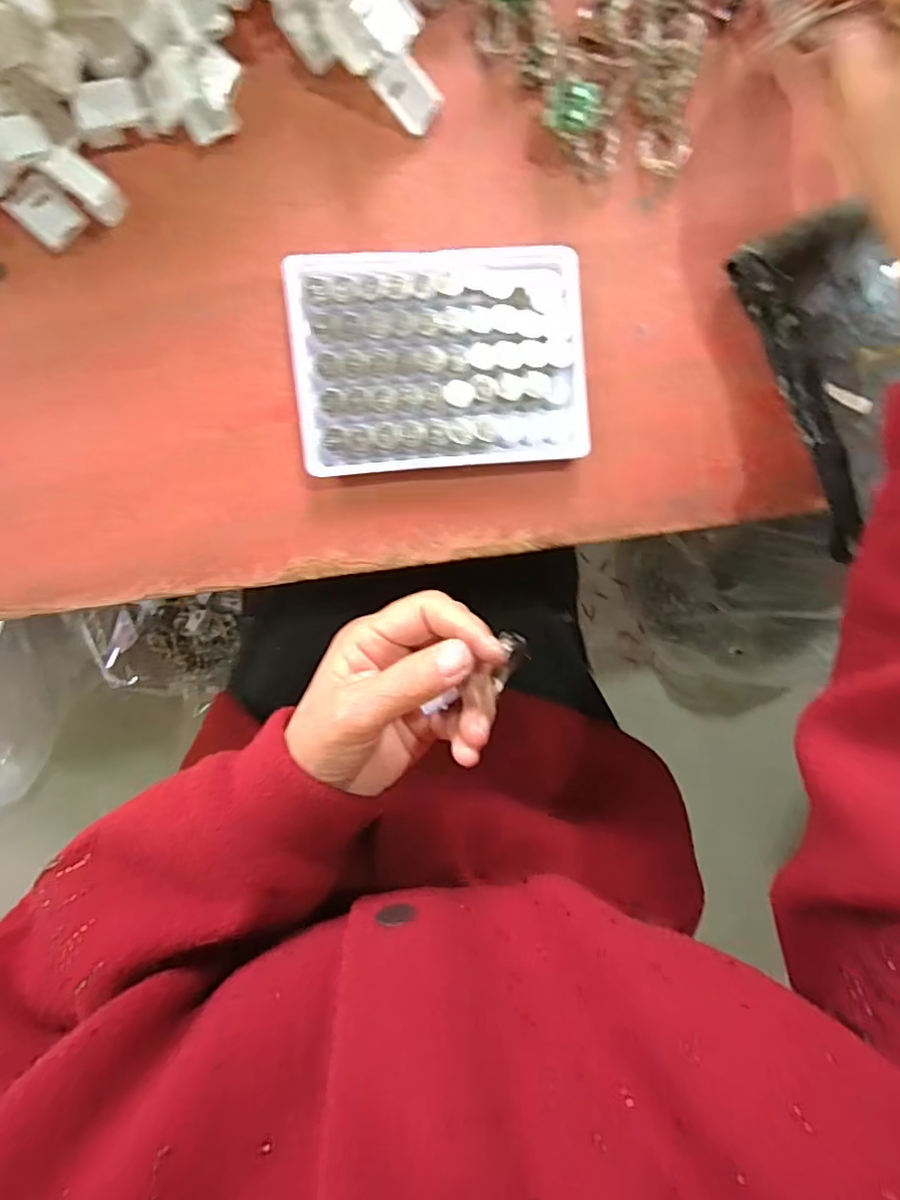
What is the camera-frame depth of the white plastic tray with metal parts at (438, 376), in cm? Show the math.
Edges: (290, 360), (585, 360)
Actual size parallel to the image plane ≈ 13.5 cm
Size in the image = 585 − 290 = 295 px
Focal length ≈ 590 px
Depth = focal length × actual size ÷ size in the image = 590 × 13.5 ÷ 295 = 27.0 cm
